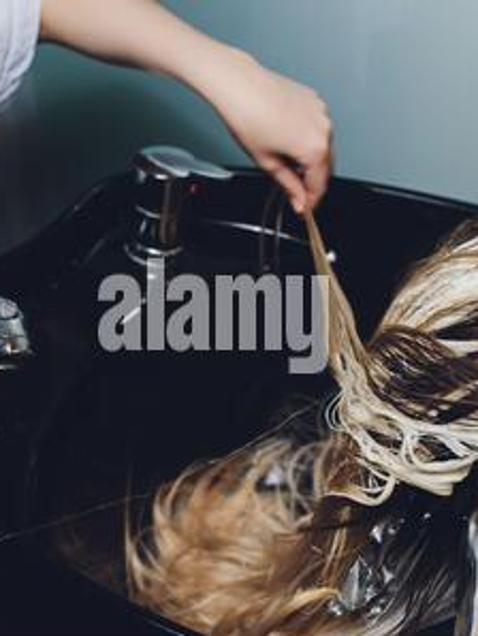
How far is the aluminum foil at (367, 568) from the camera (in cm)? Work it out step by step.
Opposite edges: (400, 518), (347, 617)
Actual size ≈ 8.2 cm
Size in pixels = √((400 − 347)² + (617 − 518)²) = 112 px
Focal length ≈ 980 px
Depth = focal length × actual size / size in pixels = 980 × 8.2 / 112 = 71.7 cm
